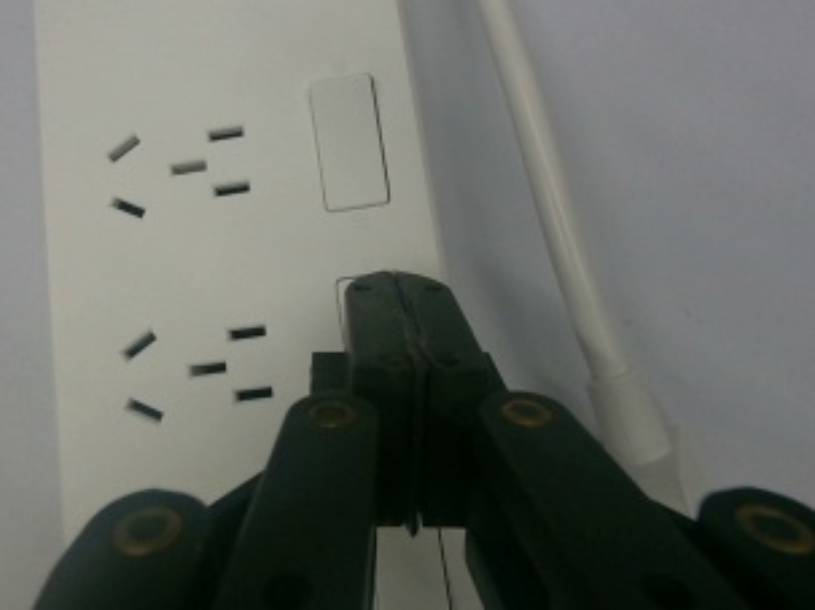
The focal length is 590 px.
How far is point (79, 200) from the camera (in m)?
0.130
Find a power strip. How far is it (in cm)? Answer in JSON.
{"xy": [235, 184], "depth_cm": 12.6}
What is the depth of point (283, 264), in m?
0.122
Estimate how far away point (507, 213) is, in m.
0.144
